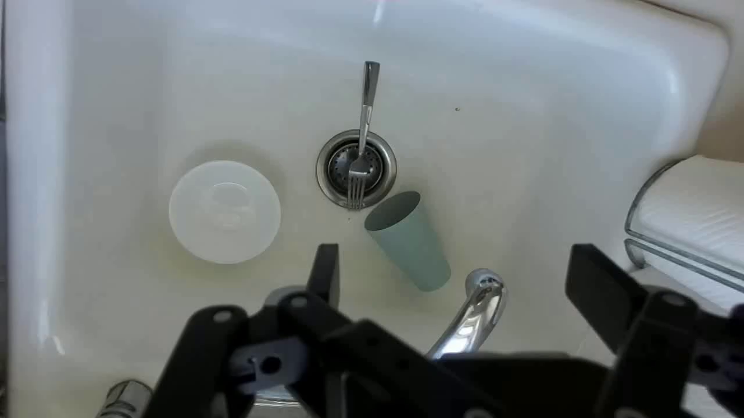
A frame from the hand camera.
Not the length, the width: how wide is the white bowl in m? No need to be exact. Return JSON.
=> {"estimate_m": 0.14}
The blue-green cup near [410, 244] from the fork near [366, 122], distance in m? No need to be exact. Return JSON.
=> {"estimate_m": 0.17}
